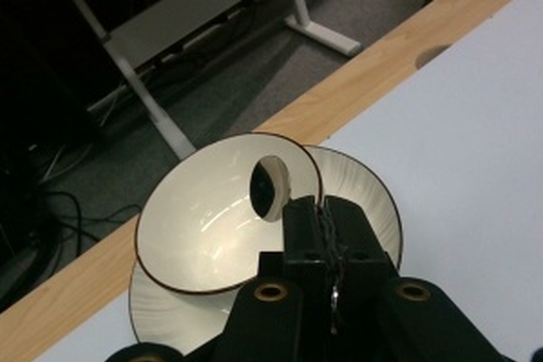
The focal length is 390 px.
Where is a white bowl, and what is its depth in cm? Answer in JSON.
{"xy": [203, 234], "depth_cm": 26.6}
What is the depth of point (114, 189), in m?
1.521
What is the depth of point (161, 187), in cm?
25.2
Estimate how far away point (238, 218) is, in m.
0.272
